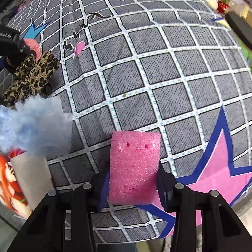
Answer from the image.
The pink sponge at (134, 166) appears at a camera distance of 98 mm.
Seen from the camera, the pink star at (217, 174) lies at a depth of 110 mm.
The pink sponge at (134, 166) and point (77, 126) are 74 mm apart.
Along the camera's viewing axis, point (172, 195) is 66 mm out.
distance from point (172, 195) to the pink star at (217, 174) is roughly 98 mm
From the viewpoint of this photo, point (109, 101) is 120 mm away.
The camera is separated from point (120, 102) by 120 mm.
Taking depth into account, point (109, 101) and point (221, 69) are 147 mm apart.
